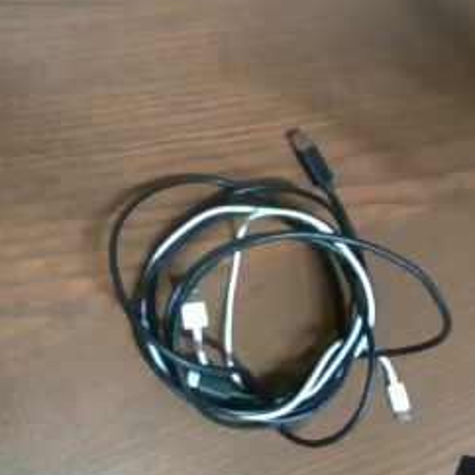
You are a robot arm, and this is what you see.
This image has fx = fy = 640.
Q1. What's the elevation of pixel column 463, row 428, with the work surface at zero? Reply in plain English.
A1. Its height is 0.0 centimetres.

